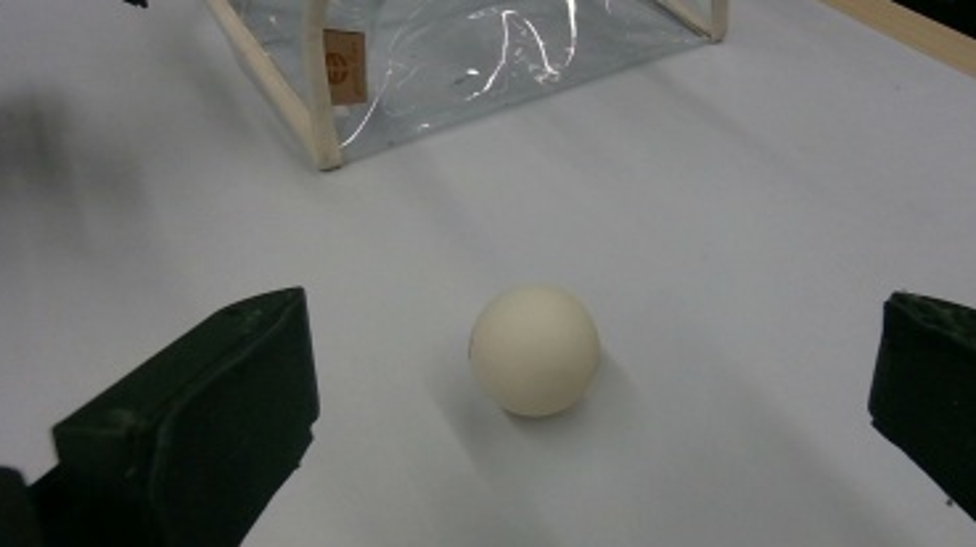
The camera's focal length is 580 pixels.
**Question:** To grasp the cream-coloured ball, what opening width is needed?
a: 3.8 centimeters
b: 7.1 centimeters
**Answer:** a: 3.8 centimeters

**Question:** Which of the cream-coloured ball and the bag is at the front, depth-wise?
a: the bag
b: the cream-coloured ball
**Answer:** b: the cream-coloured ball

